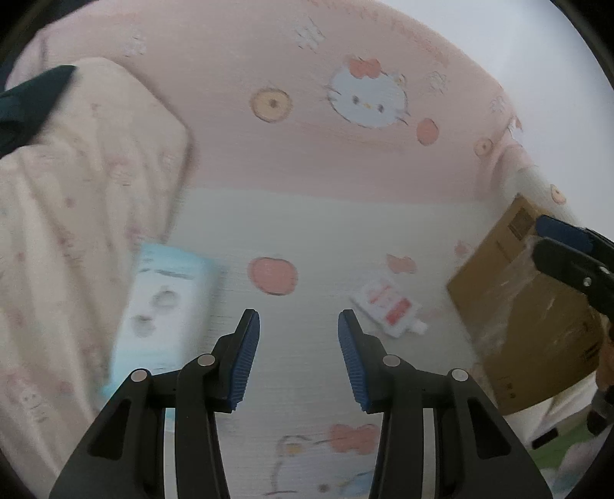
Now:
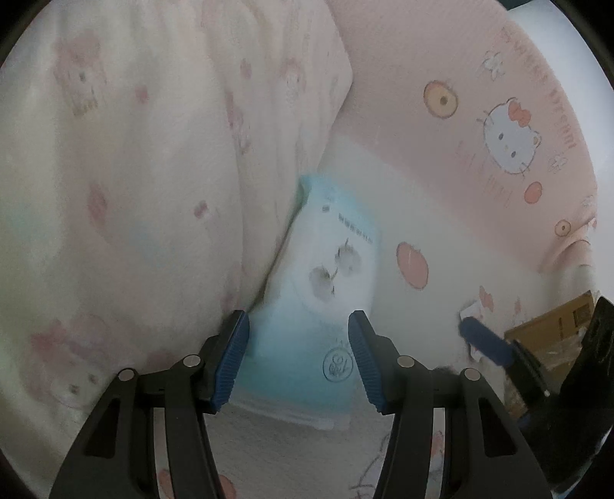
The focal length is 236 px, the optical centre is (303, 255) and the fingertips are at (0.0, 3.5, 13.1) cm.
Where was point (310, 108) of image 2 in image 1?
[139, 189]
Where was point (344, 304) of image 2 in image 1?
[164, 333]
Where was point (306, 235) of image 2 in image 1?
[133, 293]
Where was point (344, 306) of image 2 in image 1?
[164, 337]
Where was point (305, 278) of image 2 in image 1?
[128, 326]
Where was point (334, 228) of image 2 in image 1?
[153, 280]
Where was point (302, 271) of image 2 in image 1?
[126, 321]
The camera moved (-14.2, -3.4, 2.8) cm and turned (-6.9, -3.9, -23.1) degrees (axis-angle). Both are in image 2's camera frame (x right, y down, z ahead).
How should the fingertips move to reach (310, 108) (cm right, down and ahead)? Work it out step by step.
Same point in image 1: (139, 189)
Lens distortion: too large to triangulate
Estimated depth ≈ 20.1 cm
Right of the camera ≈ 0.7 cm
Down from the camera ≈ -14.5 cm
From the fingertips = (right, down, depth) - fingertips = (0.7, -14.5, 20.1) - (0.0, 3.5, 13.1) = (0.7, -18.0, 7.0) cm
Between the fingers? no
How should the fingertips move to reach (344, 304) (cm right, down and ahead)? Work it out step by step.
Same point in image 1: (164, 333)
Lens distortion: too large to triangulate
Estimated depth ≈ 14.6 cm
Right of the camera = (x - centre x) · depth / focal length = (344 - 303) · 14.6 / 236 = 2.5 cm
Down from the camera = (y - centre y) · depth / focal length = (304 - 255) · 14.6 / 236 = 3.0 cm
From the fingertips = (right, down, depth) - fingertips = (2.5, 3.0, 14.6) - (0.0, 3.5, 13.1) = (2.5, -0.5, 1.5) cm
Between the fingers? no
